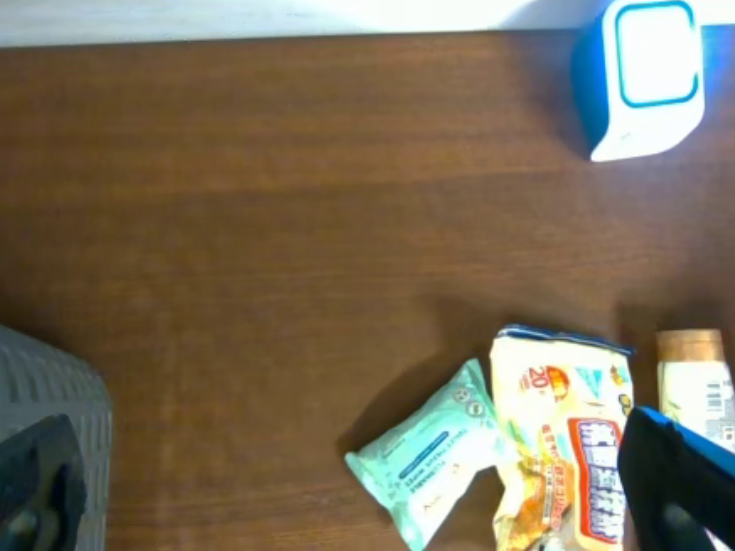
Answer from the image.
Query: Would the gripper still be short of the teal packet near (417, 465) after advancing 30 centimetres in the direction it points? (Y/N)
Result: N
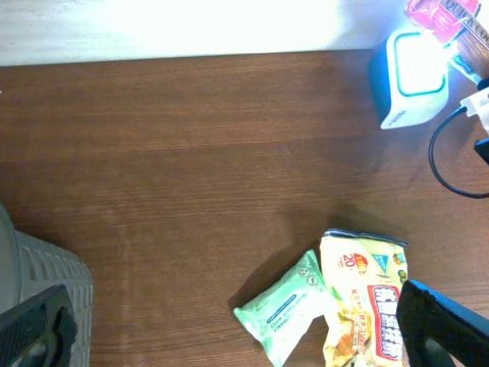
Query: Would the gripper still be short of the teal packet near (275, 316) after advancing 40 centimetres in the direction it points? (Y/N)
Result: N
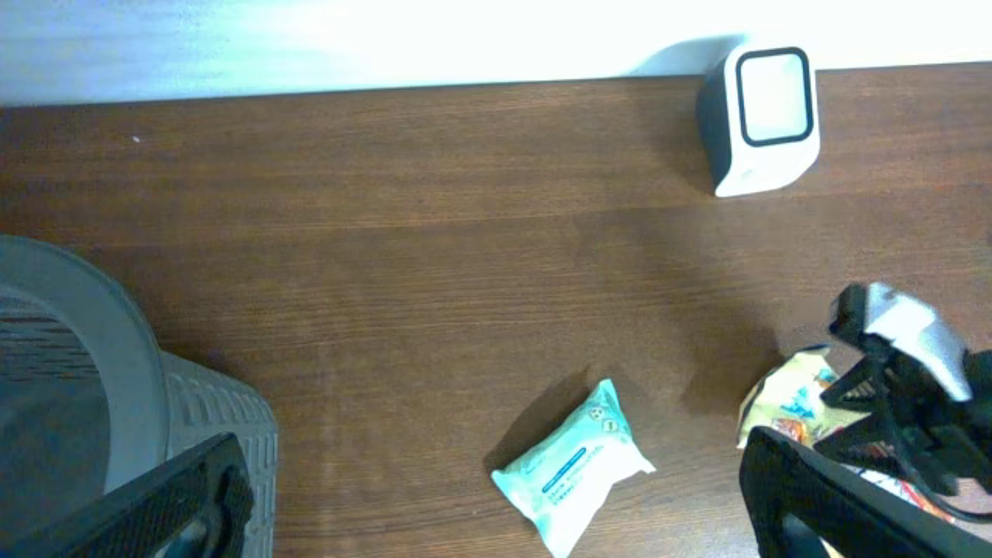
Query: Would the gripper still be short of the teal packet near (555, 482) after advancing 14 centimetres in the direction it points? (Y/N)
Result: Y
